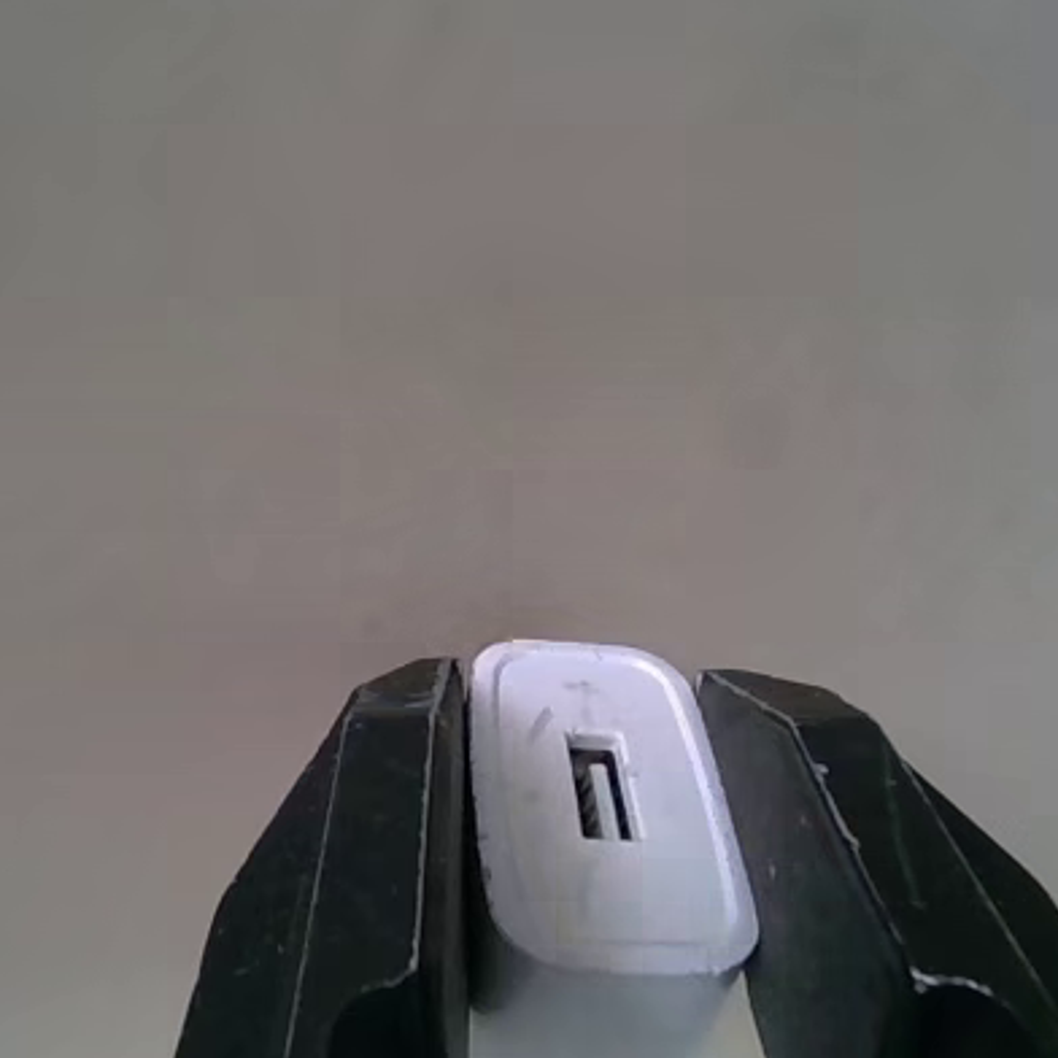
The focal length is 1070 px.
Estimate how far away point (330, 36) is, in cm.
8.0
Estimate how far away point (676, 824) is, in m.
0.09
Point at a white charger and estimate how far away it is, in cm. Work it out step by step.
Location: (624, 924)
Endpoints: (489, 925), (757, 925)
Size in the image = 757 - 489 = 268 px
True size ~ 2.1 cm
Distance from the camera = focal length * true size / size in the image = 1070 * 2.1 / 268 = 8.4 cm
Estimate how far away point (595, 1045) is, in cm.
8.7
